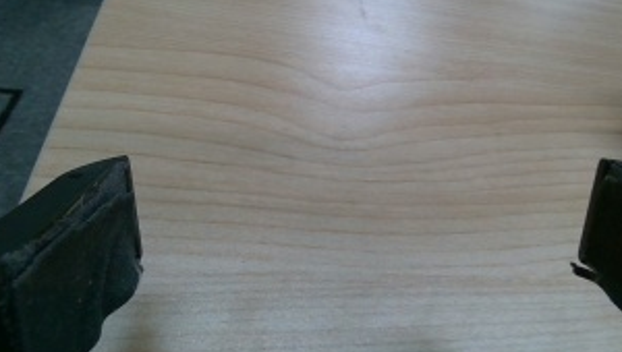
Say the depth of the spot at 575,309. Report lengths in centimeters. 12.9 centimetres
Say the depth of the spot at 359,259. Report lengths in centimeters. 12.6 centimetres
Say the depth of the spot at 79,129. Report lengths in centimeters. 13.5 centimetres
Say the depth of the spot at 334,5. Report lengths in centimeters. 19.8 centimetres
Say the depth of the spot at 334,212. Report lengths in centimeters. 13.4 centimetres
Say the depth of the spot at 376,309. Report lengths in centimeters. 11.8 centimetres
